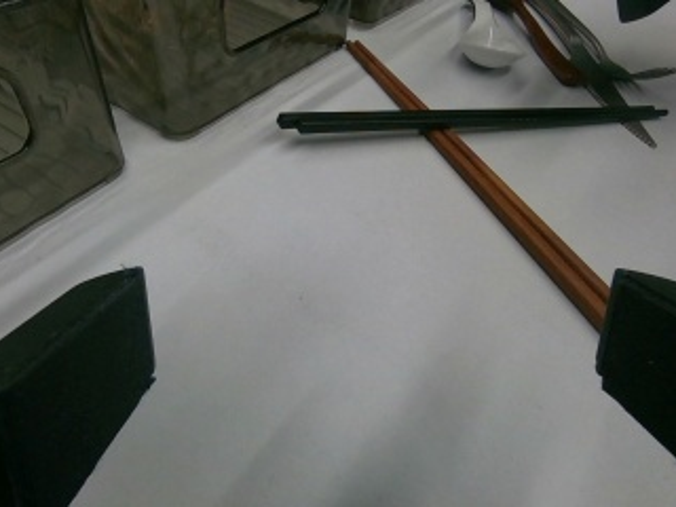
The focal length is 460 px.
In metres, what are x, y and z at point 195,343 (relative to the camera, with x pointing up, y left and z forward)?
(-0.030, 0.048, 0.153)

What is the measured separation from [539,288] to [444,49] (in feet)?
0.661

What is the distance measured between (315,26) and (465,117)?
10.0cm

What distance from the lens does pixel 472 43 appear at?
0.290 meters

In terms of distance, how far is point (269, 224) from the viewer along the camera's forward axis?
19.1cm

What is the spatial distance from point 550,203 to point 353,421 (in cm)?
14.8

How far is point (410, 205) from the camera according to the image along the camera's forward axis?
0.687 ft

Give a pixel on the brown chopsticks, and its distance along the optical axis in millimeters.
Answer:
(489, 191), 215 millimeters

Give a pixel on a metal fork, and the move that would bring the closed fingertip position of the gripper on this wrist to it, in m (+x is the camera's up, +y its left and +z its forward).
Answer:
(615, 74), offset (0.132, -0.185, 0.204)

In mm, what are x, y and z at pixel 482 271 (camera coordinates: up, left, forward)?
(-7, -60, 189)

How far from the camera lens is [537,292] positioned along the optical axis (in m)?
0.186

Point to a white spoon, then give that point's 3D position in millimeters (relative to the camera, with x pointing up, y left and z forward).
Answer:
(491,43), at (135, -98, 293)

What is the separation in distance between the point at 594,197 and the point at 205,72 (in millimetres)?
198

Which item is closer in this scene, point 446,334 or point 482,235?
point 446,334

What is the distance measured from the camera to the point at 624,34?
1.216 feet

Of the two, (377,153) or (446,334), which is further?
(377,153)

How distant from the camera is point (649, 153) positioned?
0.263 metres

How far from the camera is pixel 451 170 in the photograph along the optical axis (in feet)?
0.757

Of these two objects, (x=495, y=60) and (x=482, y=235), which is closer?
(x=482, y=235)

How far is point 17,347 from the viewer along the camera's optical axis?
0.207ft
